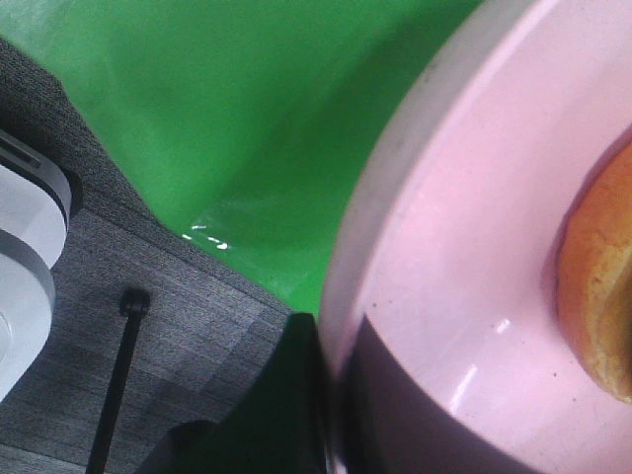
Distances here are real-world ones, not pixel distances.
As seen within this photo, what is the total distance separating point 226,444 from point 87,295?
0.917 m

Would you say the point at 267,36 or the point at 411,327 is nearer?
the point at 411,327

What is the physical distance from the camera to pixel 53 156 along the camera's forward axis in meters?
0.772

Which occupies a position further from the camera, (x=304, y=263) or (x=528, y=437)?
(x=304, y=263)

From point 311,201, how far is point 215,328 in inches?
33.10

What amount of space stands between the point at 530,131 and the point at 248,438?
0.092 metres

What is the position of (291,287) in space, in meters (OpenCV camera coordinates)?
(-0.012, 0.032, 0.229)

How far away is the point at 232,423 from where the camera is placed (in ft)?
0.240

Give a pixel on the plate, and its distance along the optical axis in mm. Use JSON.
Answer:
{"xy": [474, 247], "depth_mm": 128}

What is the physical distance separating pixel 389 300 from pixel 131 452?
3.704 ft

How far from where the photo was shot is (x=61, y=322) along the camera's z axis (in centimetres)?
89.6

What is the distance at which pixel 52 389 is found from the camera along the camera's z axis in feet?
3.111

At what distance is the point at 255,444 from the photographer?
6.8 centimetres

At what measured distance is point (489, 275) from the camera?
13.5 cm

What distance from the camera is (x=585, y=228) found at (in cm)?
13.6

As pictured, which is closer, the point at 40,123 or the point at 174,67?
the point at 174,67

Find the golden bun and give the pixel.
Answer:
(597, 285)

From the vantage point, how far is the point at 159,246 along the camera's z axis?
2.921ft

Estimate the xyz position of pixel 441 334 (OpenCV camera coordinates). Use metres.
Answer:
(0.034, 0.031, 0.134)
